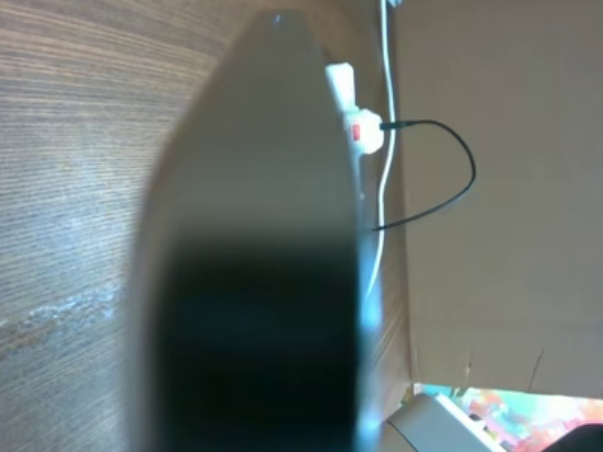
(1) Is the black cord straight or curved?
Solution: Curved into a loop
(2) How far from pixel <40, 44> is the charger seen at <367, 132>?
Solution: 0.378m
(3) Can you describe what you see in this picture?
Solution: A large, blurry dark object fills the foreground over a brown wood-grain surface, with a white plug, black and white cables, a plain brownish panel and a colourful patterned area to the right.
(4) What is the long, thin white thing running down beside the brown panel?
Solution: A white cable
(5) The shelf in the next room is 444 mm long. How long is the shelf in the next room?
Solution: 444 mm
